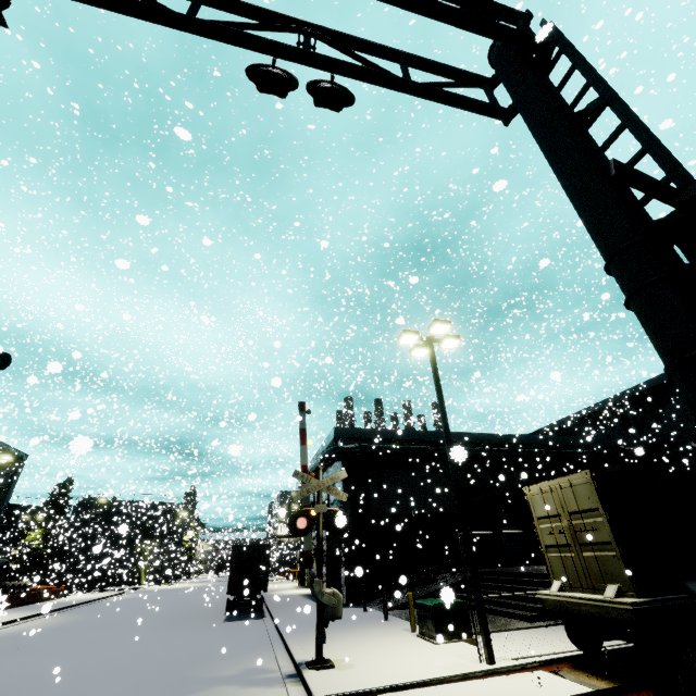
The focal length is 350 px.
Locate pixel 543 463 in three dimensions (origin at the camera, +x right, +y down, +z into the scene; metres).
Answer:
(16.26, 9.65, 28.98)

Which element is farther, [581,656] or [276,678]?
[276,678]

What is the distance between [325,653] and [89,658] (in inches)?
357

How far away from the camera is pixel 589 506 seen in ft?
28.5

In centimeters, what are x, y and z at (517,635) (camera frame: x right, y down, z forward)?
(599, 1020, 1234)

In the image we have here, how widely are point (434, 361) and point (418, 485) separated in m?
15.9

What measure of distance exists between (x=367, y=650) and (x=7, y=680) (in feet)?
35.8

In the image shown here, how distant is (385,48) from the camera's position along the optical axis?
4.96m

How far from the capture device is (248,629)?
54.5 feet

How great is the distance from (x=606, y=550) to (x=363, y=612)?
552 inches

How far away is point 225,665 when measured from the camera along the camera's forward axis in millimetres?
10977

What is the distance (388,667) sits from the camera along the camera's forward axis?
902 cm

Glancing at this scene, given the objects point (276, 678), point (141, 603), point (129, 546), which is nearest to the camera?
point (276, 678)

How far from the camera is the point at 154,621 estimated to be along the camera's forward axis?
20.3 m

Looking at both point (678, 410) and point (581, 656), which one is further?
point (678, 410)

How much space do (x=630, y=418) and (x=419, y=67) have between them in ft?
137

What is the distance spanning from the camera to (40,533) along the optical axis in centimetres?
5347

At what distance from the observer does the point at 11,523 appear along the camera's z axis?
5519 centimetres

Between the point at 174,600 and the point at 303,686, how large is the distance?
101 ft

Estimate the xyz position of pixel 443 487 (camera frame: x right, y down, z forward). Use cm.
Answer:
(714, 1048, 2611)

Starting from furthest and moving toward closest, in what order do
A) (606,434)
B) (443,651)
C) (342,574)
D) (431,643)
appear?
1. (606,434)
2. (342,574)
3. (431,643)
4. (443,651)

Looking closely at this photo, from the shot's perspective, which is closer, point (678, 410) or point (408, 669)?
point (408, 669)

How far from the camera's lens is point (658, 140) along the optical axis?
135 inches
